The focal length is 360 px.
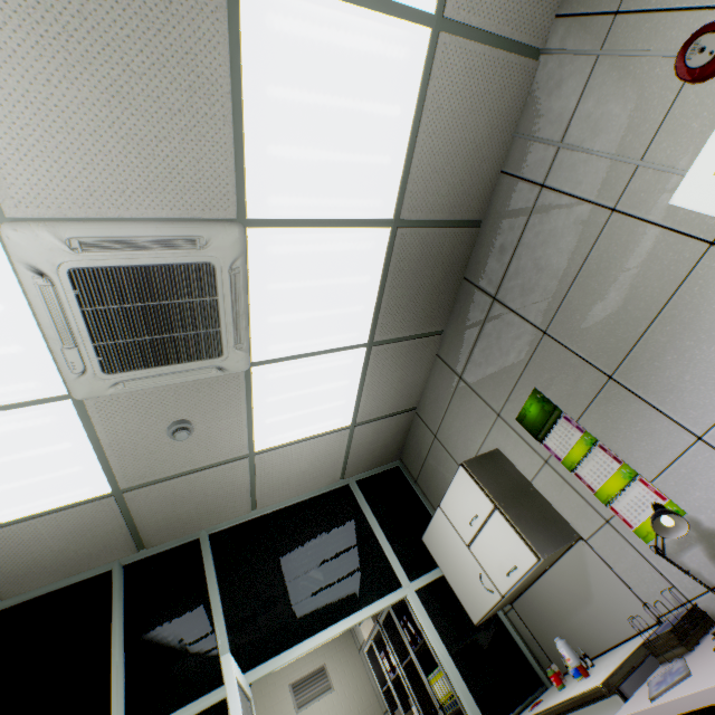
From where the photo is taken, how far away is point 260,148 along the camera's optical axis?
5.84 ft

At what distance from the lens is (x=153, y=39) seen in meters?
1.40

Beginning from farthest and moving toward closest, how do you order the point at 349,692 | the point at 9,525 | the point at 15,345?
the point at 349,692 → the point at 9,525 → the point at 15,345

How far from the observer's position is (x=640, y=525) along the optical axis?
211 cm

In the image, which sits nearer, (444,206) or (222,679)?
(444,206)

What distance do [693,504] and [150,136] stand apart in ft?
10.5

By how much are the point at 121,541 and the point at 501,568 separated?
3.08 metres

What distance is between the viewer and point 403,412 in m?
3.88

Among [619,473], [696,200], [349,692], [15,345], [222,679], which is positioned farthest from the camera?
[349,692]

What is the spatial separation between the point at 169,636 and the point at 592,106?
462cm

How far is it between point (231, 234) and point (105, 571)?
316 cm

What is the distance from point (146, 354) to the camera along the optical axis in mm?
2078

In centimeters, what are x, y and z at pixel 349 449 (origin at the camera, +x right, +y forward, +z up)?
(-9, 384, -99)

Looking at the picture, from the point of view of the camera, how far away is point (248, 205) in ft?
6.28

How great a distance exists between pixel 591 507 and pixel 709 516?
0.63 meters

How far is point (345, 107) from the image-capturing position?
6.06ft

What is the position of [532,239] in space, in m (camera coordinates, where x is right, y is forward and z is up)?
(1.18, 2.42, 0.80)

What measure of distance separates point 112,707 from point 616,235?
4403mm

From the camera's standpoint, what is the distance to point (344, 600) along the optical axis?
3.20 metres

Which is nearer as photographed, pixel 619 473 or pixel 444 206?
pixel 619 473

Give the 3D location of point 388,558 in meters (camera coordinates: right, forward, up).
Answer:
(0.30, 3.54, -1.99)

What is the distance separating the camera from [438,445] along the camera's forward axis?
12.2 ft
